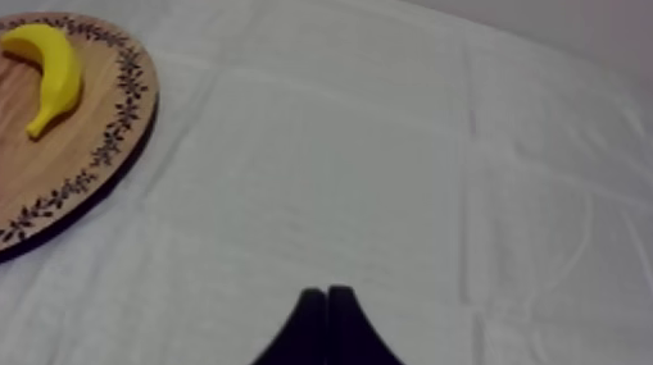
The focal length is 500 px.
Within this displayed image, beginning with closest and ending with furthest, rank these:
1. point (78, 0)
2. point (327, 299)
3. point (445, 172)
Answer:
point (327, 299), point (445, 172), point (78, 0)

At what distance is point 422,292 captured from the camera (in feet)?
1.044

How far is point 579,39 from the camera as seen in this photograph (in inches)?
23.62

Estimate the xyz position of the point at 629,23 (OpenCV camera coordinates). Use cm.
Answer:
(41.5, -22.2, 57.1)

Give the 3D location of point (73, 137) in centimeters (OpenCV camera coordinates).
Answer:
(-18.4, -3.3, 32.8)

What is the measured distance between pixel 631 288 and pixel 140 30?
508 mm

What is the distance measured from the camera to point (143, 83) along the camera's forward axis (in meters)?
0.376

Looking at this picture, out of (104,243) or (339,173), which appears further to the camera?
(339,173)

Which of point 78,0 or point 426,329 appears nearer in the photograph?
point 426,329

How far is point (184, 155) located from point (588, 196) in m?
0.356

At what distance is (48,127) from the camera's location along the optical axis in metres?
0.330

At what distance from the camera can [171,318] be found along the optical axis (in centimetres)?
26.5

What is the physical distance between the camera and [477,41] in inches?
22.38

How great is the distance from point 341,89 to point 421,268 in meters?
0.188

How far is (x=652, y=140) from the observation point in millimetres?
518

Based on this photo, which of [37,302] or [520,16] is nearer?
[37,302]

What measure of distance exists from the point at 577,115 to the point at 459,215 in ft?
0.824

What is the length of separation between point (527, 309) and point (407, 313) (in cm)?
9.4

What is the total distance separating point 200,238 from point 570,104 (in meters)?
0.439

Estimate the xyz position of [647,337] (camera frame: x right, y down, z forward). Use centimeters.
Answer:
(25.7, 12.5, 32.7)

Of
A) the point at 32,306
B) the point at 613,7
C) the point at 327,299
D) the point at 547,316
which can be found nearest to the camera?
the point at 327,299

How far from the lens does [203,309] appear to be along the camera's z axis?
10.79 inches

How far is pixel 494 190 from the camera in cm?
39.7
